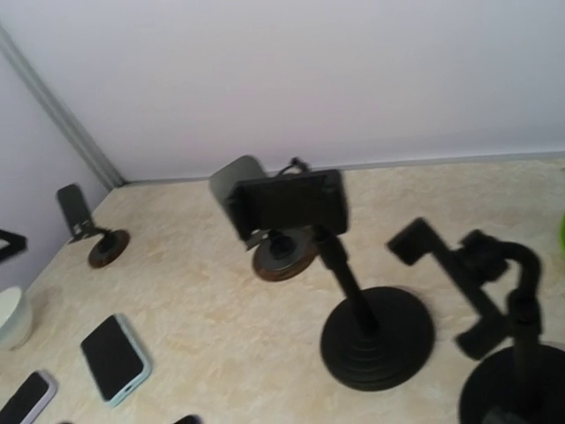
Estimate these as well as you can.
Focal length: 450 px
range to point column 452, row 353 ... 378 mm
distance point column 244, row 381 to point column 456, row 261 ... 320 mm
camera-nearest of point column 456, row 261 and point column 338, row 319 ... point column 456, row 261
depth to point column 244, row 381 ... 457 mm
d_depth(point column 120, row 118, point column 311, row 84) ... 257 mm
